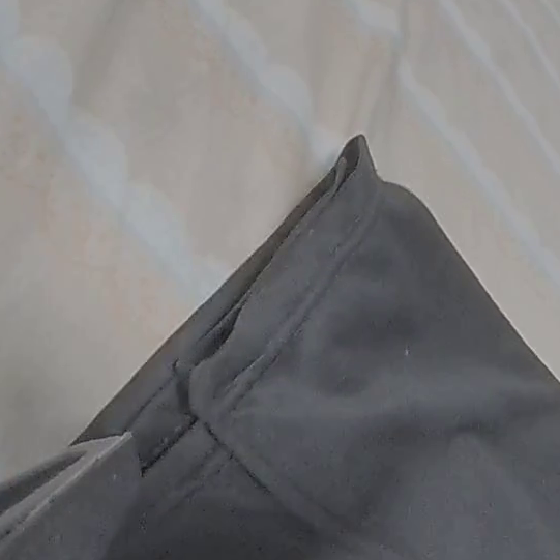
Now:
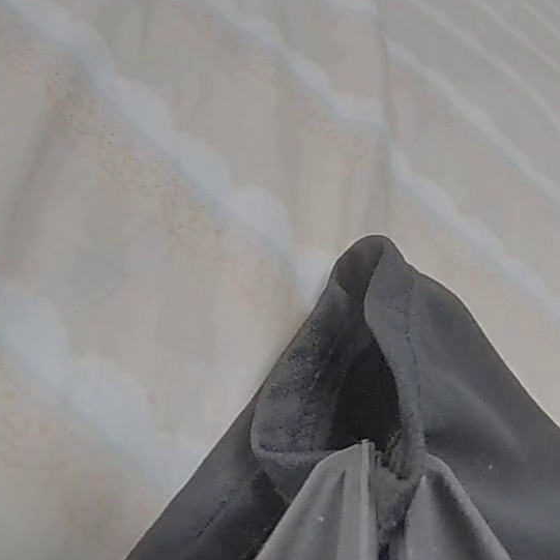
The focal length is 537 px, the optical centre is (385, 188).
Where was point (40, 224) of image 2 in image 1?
[111, 68]
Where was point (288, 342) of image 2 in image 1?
[300, 199]
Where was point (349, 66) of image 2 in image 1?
out of view
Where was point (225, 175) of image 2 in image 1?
[263, 53]
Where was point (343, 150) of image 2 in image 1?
[361, 50]
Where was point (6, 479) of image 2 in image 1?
[69, 274]
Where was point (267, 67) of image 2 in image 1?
out of view
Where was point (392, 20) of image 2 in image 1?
out of view
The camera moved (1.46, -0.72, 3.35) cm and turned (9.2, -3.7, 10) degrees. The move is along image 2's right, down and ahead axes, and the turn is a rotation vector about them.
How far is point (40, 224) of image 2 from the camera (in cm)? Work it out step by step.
Match in image 1: (111, 68)
Lens distortion: too large to triangulate
Estimated depth ≈ 13.1 cm
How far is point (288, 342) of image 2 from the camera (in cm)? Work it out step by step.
Match in image 1: (300, 199)
Lens distortion: small
Without the rotation = (300, 199) rotated by (-9.2, 3.7, -10) degrees = (345, 297)
Shift in x = 345 − 288 = 57 px
Pixels from centre = 345 − 385 = -40 px
Depth = (focal length × move right − pixels from centre × move ahead) ÷ shift = (537 × 1.46 − (-40) × 3.35) ÷ 57 = (784.02 − (-134)) ÷ 57 = 918.02 ÷ 57 = 16.1 cm
